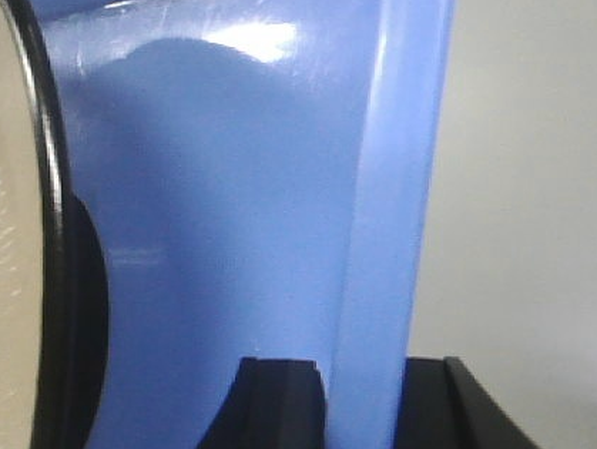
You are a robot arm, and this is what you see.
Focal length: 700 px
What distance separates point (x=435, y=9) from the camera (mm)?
105 millimetres
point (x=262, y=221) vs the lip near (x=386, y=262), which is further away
Point (x=262, y=221)
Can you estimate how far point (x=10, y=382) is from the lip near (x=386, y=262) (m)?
0.114 metres
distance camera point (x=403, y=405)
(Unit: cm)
9.7 centimetres
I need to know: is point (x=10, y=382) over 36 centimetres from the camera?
No
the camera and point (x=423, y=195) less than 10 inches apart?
Yes
